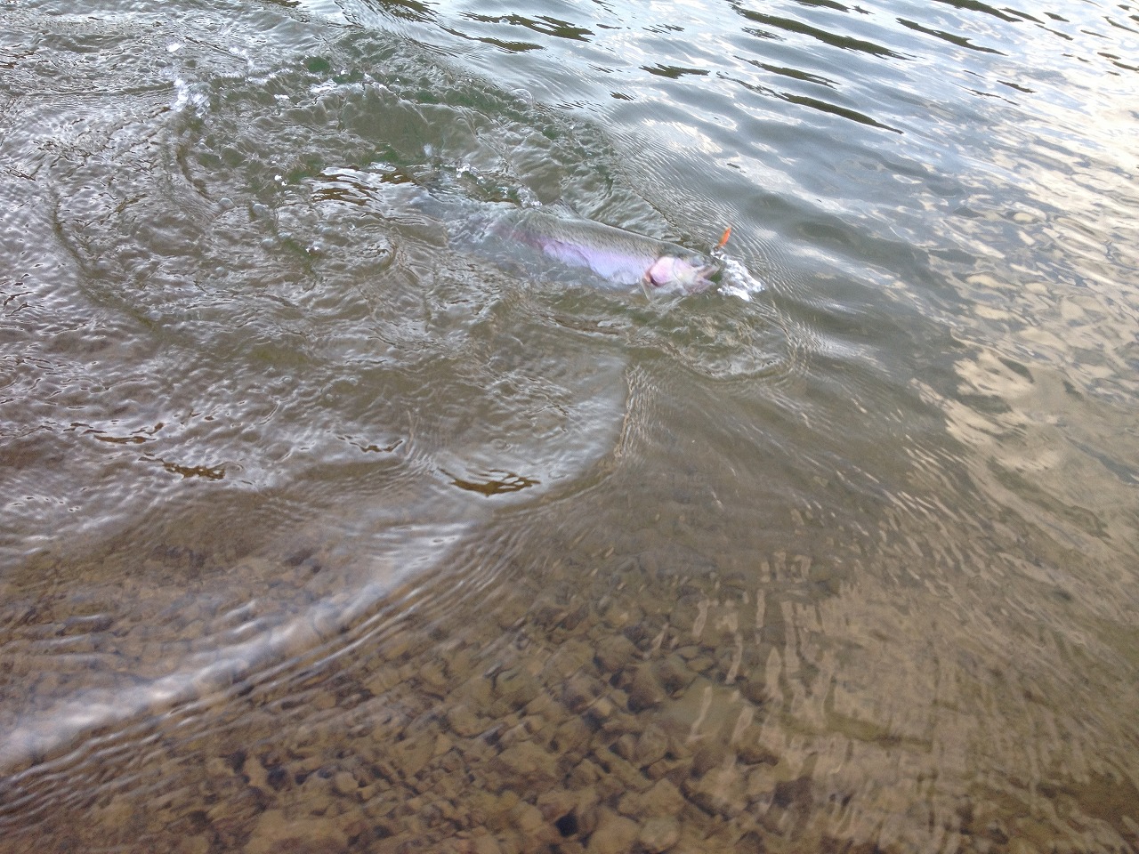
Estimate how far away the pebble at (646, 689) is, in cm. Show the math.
Endpoints: (647, 663), (647, 708)
True size ≈ 13.4 cm
Size in the image = 708 - 663 = 45 px
Focal length ≈ 740 px
Depth = focal length * true size / size in the image = 740 * 13.4 / 45 = 220.4 cm
